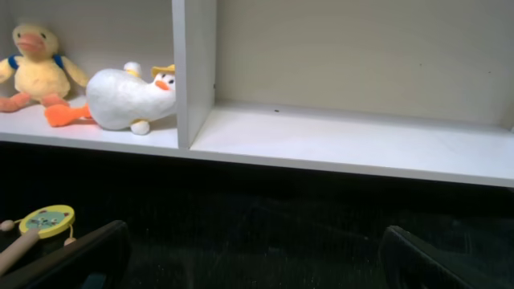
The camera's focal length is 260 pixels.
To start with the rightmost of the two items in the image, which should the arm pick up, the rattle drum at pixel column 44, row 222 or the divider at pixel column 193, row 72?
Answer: The divider
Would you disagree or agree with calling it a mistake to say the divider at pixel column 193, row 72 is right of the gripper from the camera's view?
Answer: Agree
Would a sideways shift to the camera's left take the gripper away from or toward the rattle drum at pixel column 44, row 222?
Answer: Toward
